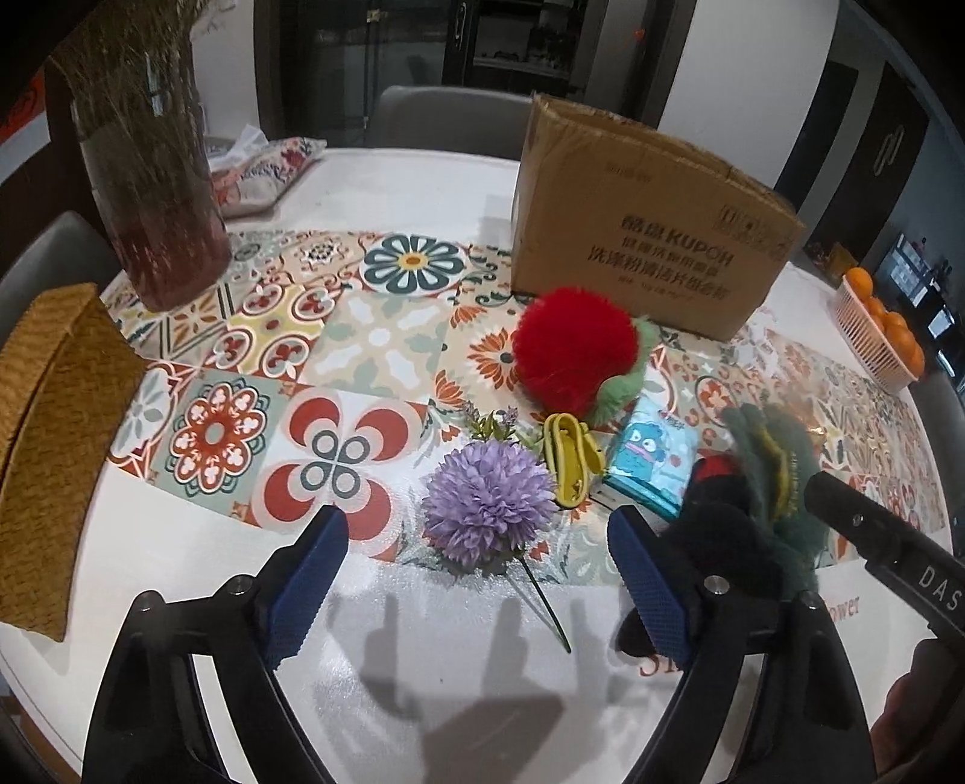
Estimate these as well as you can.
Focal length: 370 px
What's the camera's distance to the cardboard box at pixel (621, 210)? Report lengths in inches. That's 8 inches.
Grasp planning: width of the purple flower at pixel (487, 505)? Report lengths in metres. Around 0.06 metres across.
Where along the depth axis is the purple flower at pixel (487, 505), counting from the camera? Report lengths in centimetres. Looks like 15 centimetres.
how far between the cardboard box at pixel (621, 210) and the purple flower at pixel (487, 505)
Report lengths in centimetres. Approximately 21 centimetres.
